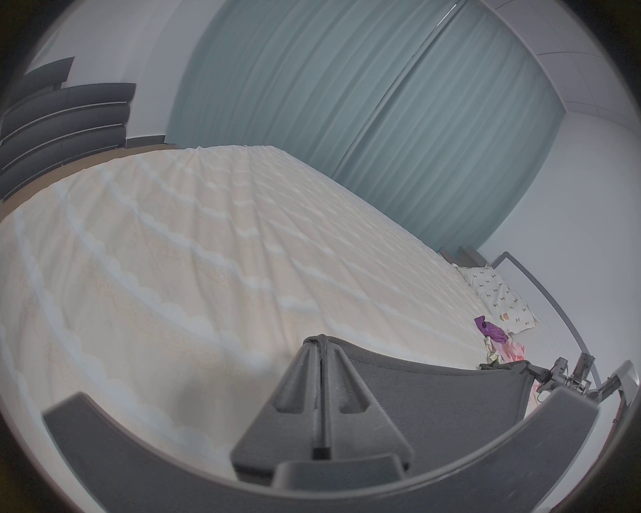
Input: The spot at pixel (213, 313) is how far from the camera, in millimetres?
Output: 137 millimetres
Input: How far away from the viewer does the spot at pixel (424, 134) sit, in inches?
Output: 40.1 inches
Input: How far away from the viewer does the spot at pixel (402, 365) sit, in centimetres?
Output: 15.3 centimetres
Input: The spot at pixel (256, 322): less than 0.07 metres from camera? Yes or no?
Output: No
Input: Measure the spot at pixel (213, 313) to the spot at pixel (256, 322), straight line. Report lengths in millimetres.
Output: 40 millimetres
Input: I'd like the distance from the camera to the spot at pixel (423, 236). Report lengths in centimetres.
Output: 147.8 centimetres
